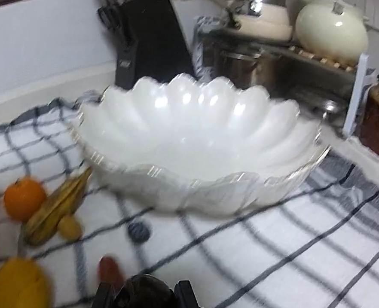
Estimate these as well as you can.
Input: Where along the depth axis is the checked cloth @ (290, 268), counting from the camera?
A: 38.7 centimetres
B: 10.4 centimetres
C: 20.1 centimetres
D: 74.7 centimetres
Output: C
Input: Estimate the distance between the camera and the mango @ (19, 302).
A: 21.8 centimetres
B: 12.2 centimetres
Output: B
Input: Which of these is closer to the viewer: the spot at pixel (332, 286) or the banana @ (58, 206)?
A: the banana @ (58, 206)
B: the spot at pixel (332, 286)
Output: B
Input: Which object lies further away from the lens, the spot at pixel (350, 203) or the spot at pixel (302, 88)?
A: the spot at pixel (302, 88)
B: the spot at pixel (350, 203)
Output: A
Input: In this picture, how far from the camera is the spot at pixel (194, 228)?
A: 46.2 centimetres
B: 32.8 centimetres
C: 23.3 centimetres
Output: C
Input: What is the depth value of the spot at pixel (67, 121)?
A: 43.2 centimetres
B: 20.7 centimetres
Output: A
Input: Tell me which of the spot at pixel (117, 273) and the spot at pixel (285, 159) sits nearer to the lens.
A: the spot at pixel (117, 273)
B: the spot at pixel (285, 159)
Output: A
